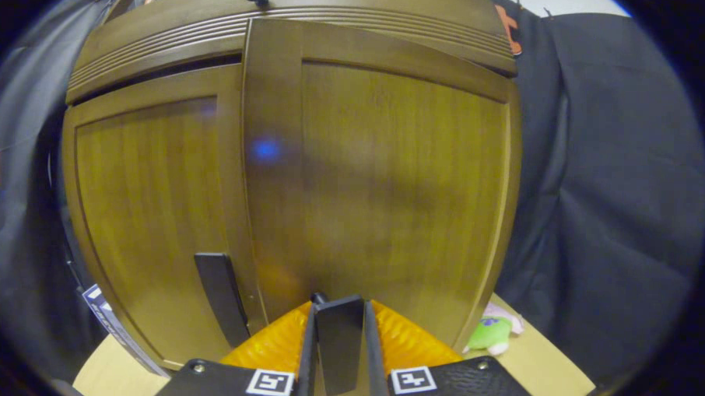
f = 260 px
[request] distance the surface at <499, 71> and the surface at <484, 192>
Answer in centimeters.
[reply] 14.9
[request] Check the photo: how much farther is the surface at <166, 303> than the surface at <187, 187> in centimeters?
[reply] 3.0
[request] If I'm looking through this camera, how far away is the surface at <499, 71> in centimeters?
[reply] 19.6
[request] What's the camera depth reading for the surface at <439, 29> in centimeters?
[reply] 17.8
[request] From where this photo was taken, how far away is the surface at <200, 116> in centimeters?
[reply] 17.4
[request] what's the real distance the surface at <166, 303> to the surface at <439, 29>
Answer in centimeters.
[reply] 46.0
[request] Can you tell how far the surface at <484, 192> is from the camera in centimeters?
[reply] 22.3
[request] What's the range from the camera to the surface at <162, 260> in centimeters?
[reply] 20.3
